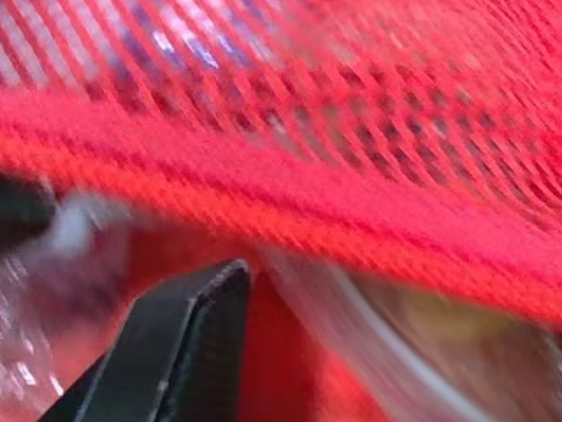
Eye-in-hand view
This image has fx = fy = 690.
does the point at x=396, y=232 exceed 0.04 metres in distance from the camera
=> yes
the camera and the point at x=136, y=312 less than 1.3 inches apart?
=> no
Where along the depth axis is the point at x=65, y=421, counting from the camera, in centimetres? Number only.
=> 6.4
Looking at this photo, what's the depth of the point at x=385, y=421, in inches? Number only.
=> 3.8
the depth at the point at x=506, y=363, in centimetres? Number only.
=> 8.6
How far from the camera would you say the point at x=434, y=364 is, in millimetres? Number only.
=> 90
